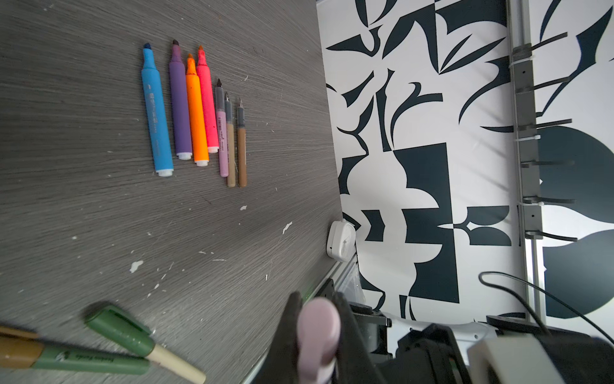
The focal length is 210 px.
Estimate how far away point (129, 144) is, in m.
0.200
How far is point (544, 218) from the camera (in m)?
0.484
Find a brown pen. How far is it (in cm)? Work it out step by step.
Location: (241, 164)
Endpoints: (240, 99), (242, 187)
Span in the image = √((242 - 240)² + (187 - 99)²) = 88 px
Actual span ≈ 12.4 cm
Distance from the camera = focal length × actual span / span in the image = 210 × 12.4 / 88 = 29.6 cm
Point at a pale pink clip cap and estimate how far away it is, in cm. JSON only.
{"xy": [318, 324], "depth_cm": 7.2}
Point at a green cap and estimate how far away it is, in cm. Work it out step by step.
Location: (112, 322)
Endpoints: (95, 312), (153, 346)
Span in the image = √((153 - 95)² + (346 - 312)²) = 67 px
Actual span ≈ 5.7 cm
Distance from the camera = focal length × actual span / span in the image = 210 × 5.7 / 67 = 17.9 cm
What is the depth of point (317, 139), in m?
0.549
